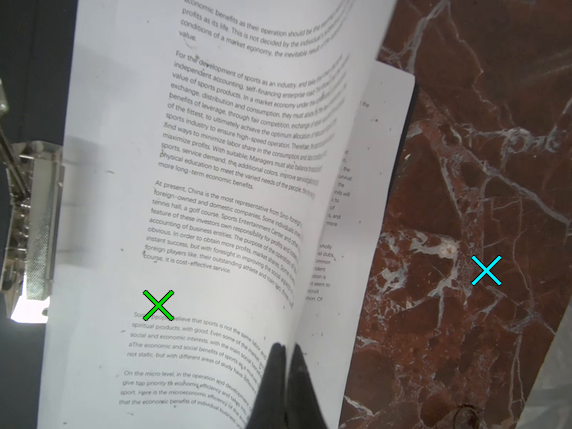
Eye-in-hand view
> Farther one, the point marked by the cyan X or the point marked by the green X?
point marked by the cyan X
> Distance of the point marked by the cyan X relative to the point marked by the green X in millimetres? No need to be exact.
278
